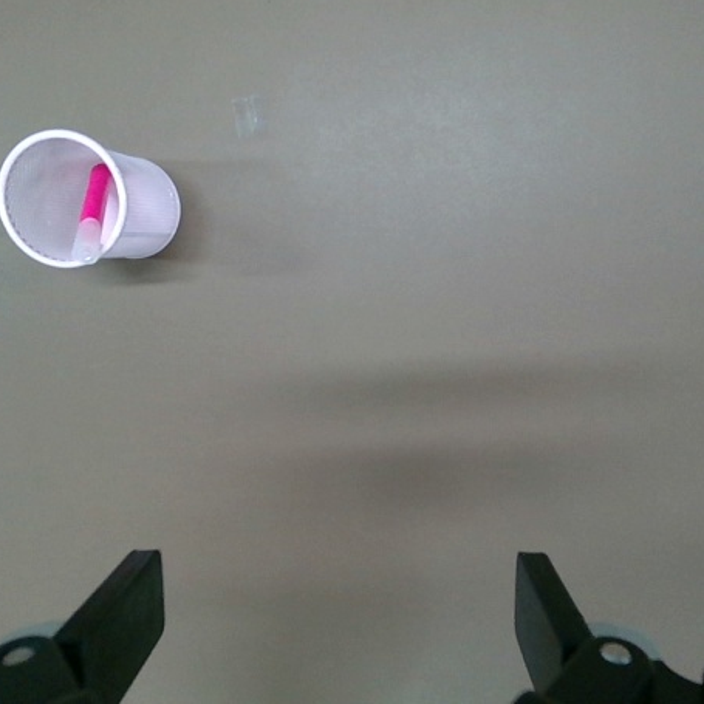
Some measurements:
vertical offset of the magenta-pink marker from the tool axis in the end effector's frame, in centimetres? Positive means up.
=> 10.2
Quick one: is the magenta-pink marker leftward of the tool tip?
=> yep
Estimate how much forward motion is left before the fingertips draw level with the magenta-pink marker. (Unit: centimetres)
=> 23.3
